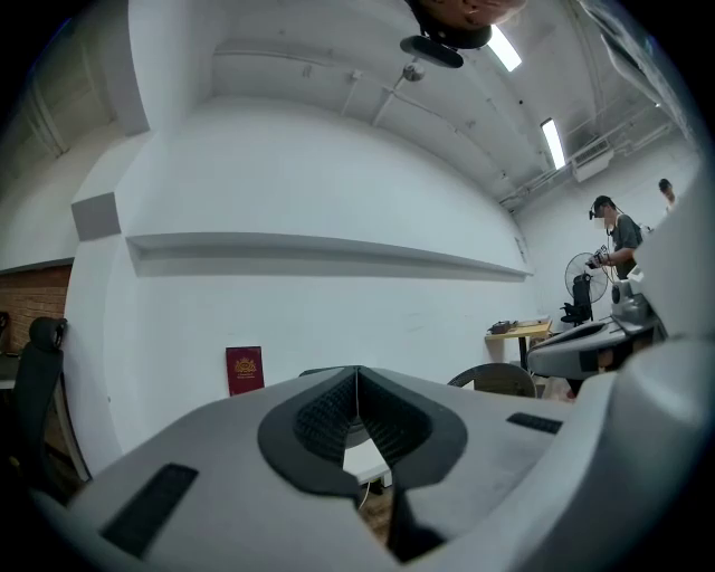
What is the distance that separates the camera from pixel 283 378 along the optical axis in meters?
0.72

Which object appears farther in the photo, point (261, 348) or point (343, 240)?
point (343, 240)

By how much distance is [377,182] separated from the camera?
1.10 metres

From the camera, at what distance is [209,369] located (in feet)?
1.92

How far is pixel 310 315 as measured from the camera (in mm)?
849

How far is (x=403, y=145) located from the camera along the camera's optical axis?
1.52 m

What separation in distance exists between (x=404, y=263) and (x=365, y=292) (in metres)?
0.41

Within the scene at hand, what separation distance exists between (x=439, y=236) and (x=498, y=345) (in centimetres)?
155.7

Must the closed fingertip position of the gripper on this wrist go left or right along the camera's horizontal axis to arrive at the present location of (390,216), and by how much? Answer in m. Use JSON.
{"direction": "right", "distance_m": 0.218}

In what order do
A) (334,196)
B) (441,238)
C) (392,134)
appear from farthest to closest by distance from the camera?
(392,134), (441,238), (334,196)

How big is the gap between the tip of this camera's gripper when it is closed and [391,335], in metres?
0.97

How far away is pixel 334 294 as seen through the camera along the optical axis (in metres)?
0.93

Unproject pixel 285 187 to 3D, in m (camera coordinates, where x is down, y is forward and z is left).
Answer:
(-0.536, 0.797, 0.382)

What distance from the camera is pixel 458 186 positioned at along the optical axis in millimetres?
1817

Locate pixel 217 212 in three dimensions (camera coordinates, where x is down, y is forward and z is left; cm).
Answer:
(-34.4, 62.0, 64.9)

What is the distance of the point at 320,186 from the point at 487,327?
2053 millimetres

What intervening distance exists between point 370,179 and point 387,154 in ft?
1.71

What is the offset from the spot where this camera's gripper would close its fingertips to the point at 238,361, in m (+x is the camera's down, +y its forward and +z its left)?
(0.281, 0.512, 0.528)

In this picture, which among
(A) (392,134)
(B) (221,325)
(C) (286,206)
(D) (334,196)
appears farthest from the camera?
(A) (392,134)

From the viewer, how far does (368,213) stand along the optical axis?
97.8 cm

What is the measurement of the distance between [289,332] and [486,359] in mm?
1888

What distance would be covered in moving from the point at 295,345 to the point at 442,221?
1.48 m

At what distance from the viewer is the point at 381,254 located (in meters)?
1.10

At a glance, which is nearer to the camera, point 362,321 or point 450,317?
point 362,321

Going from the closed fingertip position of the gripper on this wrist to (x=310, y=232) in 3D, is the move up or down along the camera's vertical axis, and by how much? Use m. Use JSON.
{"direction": "up", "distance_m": 0.315}

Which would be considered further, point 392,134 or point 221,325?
point 392,134

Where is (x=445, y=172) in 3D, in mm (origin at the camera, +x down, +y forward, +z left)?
(-1447, 1762, -1131)
